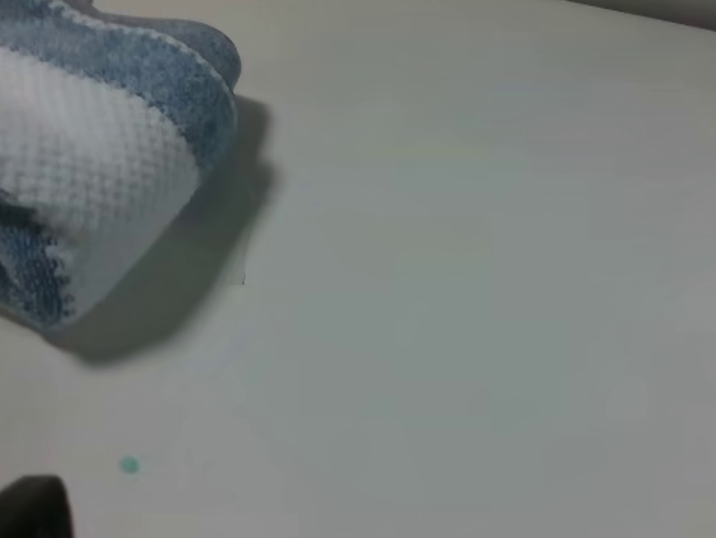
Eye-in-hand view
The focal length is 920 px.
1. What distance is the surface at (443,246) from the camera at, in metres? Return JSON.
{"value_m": 0.494}
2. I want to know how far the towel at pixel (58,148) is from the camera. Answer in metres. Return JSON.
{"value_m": 0.397}
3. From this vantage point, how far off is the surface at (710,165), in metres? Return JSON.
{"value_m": 0.565}
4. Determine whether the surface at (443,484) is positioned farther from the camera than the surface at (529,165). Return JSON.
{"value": false}
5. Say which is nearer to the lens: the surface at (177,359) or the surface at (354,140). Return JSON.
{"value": "surface at (177,359)"}
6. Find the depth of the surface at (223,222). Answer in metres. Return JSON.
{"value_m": 0.488}
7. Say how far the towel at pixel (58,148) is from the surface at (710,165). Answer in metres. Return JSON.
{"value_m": 0.383}
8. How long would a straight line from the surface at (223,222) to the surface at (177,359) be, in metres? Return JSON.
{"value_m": 0.089}
